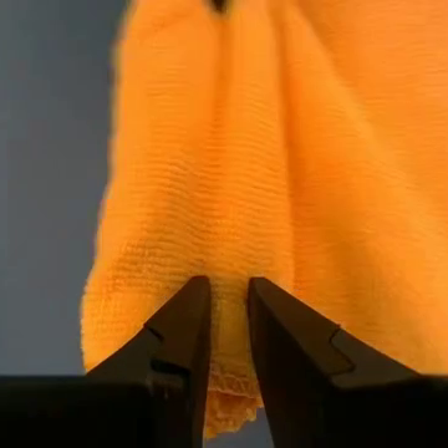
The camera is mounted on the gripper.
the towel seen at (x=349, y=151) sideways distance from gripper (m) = right by 0.039
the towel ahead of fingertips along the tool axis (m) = 0.030
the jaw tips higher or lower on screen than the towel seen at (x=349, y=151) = lower
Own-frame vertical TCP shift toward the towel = up
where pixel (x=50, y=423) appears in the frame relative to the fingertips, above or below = below
